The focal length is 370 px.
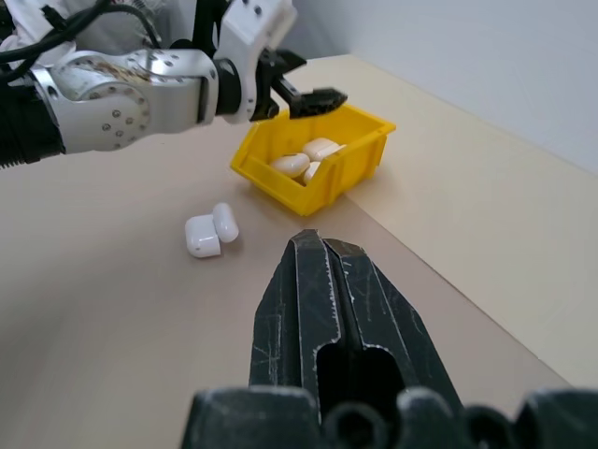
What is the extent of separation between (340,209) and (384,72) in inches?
20.70

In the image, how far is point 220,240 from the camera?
38.0 cm

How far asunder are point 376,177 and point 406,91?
348 mm

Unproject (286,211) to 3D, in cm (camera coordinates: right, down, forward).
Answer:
(-0.9, -1.2, 42.3)

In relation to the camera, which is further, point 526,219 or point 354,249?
point 526,219

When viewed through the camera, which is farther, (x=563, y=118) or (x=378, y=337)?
(x=563, y=118)

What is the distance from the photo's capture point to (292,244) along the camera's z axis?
0.080 metres

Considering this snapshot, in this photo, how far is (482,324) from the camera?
1.097 ft

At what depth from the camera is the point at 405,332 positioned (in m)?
0.062

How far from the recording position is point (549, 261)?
0.408 metres

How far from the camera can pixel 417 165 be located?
535 millimetres

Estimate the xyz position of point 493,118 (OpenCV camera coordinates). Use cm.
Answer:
(35.3, -18.4, 65.1)

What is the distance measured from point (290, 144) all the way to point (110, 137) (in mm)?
262

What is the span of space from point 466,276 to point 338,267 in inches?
13.78

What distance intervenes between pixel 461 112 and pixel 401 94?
0.119 meters

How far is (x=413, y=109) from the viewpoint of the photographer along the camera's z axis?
68.3 centimetres

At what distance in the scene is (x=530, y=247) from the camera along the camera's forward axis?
0.423 m

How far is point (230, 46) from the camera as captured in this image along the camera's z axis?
0.294 metres

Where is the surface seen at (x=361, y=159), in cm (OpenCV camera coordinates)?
(8.0, -7.6, 44.5)

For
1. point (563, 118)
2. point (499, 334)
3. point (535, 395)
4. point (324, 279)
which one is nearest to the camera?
point (535, 395)

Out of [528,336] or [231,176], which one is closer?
[528,336]

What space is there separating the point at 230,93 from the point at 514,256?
0.346 metres

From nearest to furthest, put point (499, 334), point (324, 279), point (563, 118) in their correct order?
point (324, 279) → point (499, 334) → point (563, 118)
